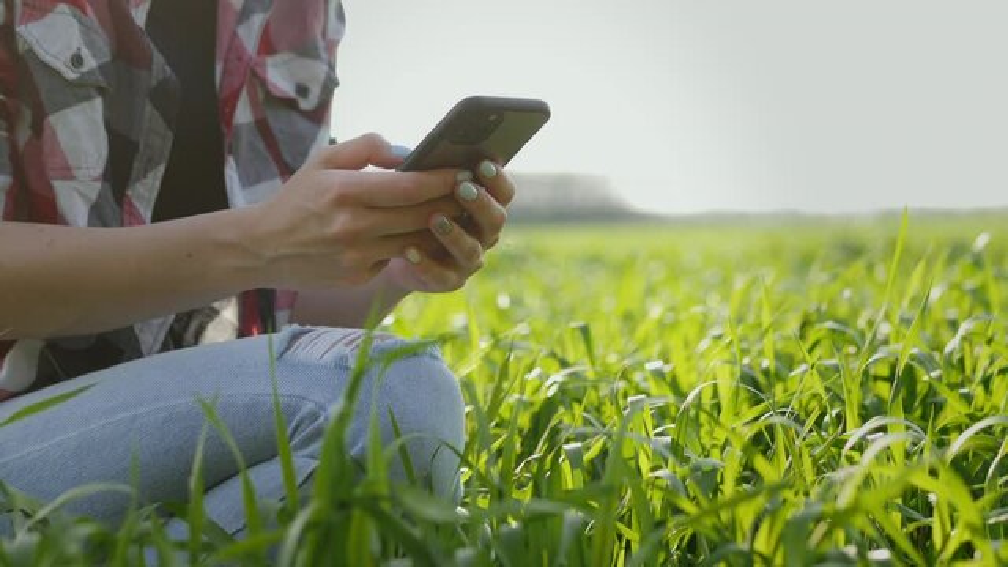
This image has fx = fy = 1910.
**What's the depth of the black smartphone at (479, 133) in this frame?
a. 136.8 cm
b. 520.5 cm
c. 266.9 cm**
a

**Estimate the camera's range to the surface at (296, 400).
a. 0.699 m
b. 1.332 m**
b

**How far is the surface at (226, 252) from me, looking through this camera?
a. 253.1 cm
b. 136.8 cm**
b

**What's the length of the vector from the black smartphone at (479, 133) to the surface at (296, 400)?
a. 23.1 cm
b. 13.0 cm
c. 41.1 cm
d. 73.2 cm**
a

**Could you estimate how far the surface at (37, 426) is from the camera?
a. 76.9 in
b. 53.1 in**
b

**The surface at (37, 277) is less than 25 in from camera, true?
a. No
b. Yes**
a

